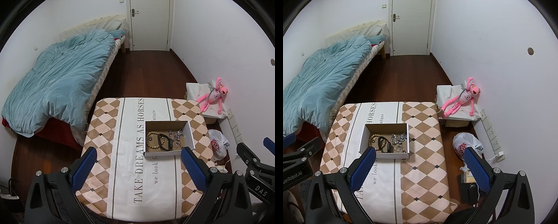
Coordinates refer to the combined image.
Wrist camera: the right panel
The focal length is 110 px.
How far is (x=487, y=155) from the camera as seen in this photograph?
0.703 metres

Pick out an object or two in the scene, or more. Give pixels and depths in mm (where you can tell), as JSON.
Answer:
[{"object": "white plastic bag", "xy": [464, 146]}, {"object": "shallow white cardboard box", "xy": [360, 137]}, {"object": "pink plush toy", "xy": [461, 99], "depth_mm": 887}, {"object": "checked cloth", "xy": [425, 137], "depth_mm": 444}, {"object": "black band", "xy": [386, 146]}, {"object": "wooden bead bracelet", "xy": [371, 138]}]

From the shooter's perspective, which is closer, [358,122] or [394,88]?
[358,122]

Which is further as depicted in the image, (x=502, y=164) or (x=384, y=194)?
(x=502, y=164)

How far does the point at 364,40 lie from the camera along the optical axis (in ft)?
3.623

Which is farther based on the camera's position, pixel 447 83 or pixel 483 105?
pixel 447 83

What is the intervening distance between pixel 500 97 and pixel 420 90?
0.982 metres

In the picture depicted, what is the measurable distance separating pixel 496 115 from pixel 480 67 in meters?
0.416

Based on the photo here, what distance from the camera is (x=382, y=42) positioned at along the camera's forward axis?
148.1cm

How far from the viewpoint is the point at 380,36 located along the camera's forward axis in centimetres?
144.7

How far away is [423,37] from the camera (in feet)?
6.064

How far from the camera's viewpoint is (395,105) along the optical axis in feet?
1.807

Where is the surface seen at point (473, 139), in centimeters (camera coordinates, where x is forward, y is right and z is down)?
(75.5, 42.7, 18.1)

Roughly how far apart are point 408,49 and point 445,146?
221.2 cm

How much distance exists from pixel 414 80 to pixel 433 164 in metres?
1.334

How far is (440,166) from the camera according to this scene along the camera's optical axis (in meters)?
0.370

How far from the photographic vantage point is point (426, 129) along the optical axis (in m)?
0.469

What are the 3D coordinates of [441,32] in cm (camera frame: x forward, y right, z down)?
(135.2, 37.2, -144.1)
